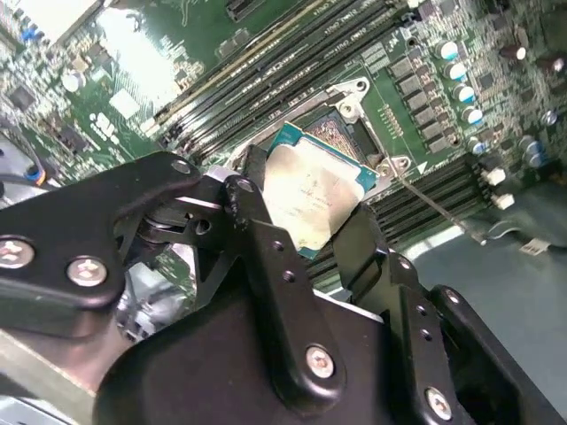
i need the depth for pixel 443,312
107 millimeters.
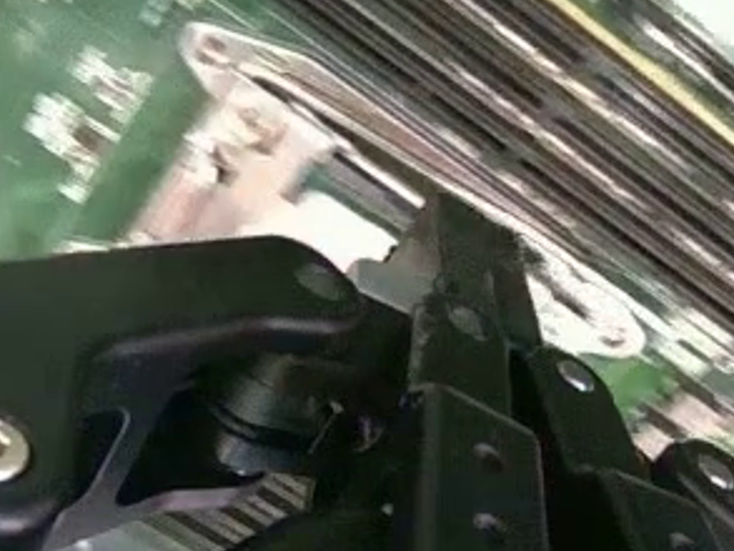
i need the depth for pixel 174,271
102 millimeters.
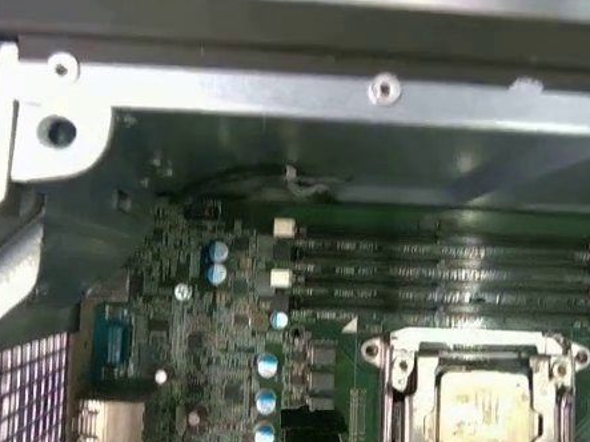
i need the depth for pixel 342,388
226 millimeters.
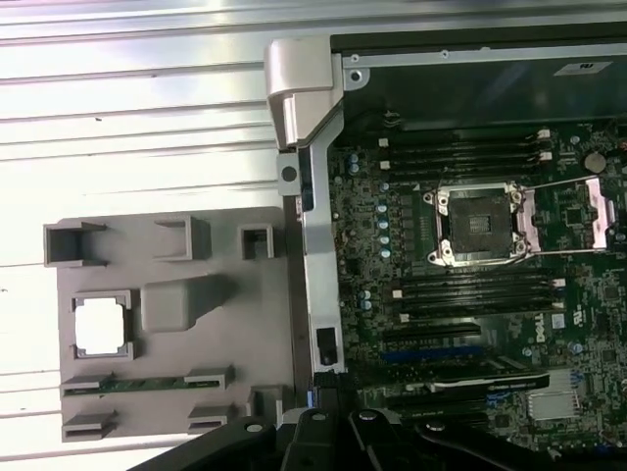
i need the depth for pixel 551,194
363 millimeters.
